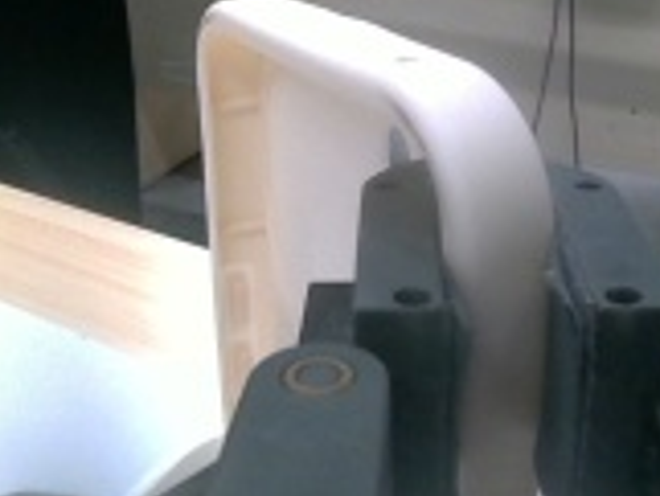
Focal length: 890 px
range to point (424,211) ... 10.0cm
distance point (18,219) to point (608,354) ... 46.7cm
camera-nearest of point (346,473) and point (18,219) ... point (346,473)
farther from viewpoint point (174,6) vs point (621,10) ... point (174,6)
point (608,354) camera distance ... 7.7cm
